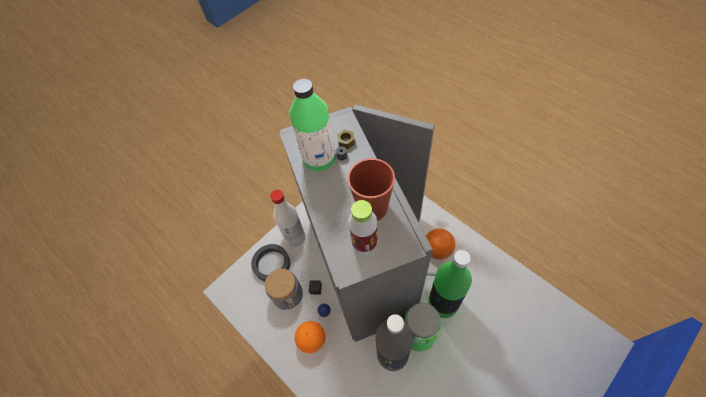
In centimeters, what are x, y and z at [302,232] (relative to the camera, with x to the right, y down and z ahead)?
(-13.8, 9.3, 112.4)

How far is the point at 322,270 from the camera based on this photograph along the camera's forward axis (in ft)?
3.65

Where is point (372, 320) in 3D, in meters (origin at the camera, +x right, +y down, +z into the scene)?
(0.042, 0.268, 0.904)

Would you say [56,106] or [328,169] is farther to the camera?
[56,106]

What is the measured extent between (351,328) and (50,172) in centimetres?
203.1

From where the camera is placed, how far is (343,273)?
67.8 centimetres

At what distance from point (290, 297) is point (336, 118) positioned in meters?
0.45

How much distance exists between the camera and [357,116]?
0.87 meters

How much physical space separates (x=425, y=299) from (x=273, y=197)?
0.46 meters

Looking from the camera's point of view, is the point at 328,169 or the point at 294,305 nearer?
the point at 328,169

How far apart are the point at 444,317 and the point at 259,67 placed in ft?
6.32

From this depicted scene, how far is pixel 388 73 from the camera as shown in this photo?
91.72 inches

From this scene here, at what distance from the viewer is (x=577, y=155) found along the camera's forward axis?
6.450 feet

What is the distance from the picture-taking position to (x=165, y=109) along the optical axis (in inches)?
90.68

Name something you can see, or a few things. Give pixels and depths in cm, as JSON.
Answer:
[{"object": "bottle", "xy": [287, 220], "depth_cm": 102.8}, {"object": "cup", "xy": [372, 184], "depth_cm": 71.9}, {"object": "jar", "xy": [423, 325], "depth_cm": 87.7}]

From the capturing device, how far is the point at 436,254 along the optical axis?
1056mm

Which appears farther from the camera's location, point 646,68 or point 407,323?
point 646,68

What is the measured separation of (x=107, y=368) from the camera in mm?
1612
